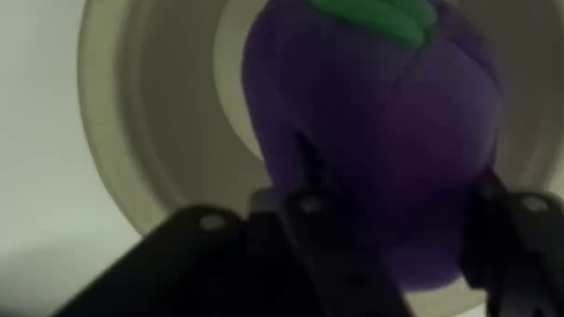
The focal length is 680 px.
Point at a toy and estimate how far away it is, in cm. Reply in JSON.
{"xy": [377, 98], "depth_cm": 14.0}
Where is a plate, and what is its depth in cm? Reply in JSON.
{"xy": [104, 61], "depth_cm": 21.9}
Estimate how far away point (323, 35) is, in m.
0.15
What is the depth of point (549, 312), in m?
0.10
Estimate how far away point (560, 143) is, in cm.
19.1
